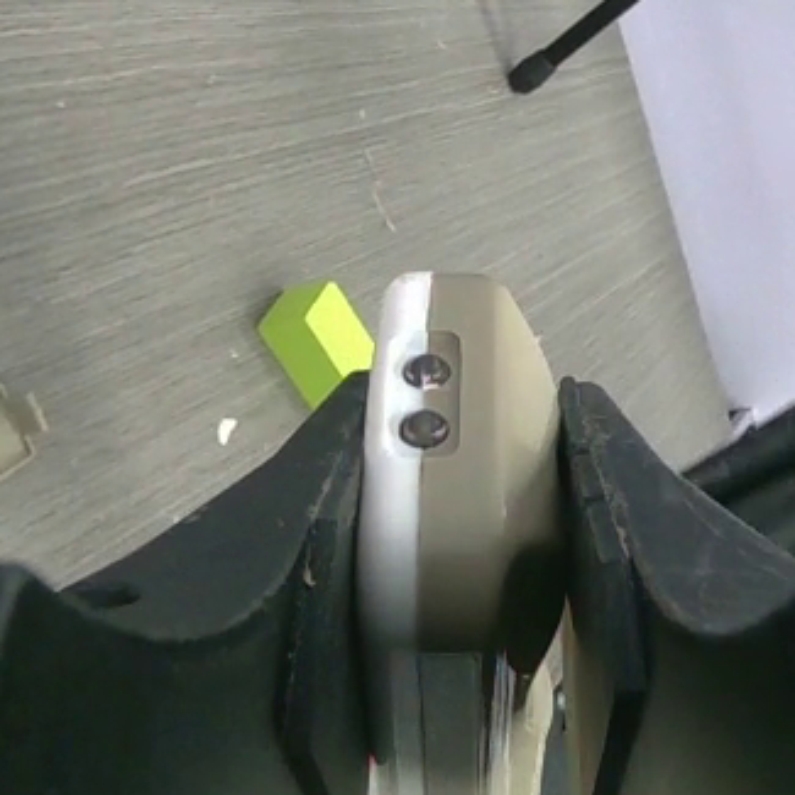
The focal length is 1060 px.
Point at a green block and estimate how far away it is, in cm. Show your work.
Position in the image: (314, 336)
Edges: (279, 363), (354, 313)
Span in pixels = sqrt((354 - 279)^2 + (363 - 313)^2) = 90 px
Real span: about 3.3 cm
Distance = focal length * real span / span in pixels = 1060 * 3.3 / 90 = 38.9 cm
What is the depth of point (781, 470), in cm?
17.3
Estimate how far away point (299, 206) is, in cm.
42.4
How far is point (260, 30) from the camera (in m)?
0.43
